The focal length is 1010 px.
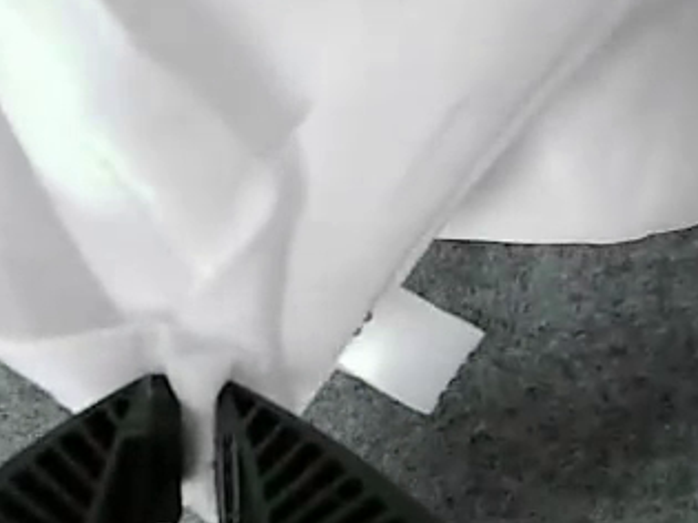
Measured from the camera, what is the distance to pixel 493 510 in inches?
8.77

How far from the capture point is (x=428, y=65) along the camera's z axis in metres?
0.161

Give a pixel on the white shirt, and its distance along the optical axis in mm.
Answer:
[280,12], 156 mm

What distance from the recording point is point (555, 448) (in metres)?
0.215

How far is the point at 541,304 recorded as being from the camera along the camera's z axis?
194 millimetres

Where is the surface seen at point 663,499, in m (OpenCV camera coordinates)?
(0.067, 0.051, 0.227)

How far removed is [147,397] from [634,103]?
9.4 cm

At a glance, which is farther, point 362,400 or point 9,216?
point 362,400

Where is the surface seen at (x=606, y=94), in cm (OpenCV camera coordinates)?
(4.1, -2.7, 16.9)

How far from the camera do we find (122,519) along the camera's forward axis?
4.35 inches

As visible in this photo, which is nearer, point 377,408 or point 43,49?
point 43,49

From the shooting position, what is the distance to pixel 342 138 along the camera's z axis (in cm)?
16.6

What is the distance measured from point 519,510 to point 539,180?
0.083 meters

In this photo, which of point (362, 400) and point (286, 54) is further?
point (362, 400)

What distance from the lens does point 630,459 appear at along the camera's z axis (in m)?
0.219

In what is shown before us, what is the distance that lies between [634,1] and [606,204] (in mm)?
34

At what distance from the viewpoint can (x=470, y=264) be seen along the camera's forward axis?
0.185 meters

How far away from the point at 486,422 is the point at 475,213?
0.052 m
